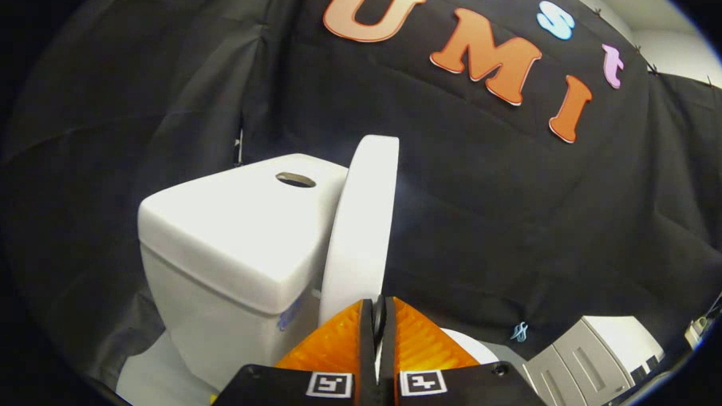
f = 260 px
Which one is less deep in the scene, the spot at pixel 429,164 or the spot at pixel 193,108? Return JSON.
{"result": "spot at pixel 193,108"}
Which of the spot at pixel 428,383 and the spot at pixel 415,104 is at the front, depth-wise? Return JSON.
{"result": "spot at pixel 428,383"}
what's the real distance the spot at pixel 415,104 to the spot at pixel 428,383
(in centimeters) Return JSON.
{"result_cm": 95.0}
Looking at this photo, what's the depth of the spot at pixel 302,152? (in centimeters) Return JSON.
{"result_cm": 98.3}
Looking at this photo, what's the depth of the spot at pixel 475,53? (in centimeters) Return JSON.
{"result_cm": 76.1}
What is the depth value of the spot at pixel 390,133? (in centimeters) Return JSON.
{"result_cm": 91.5}
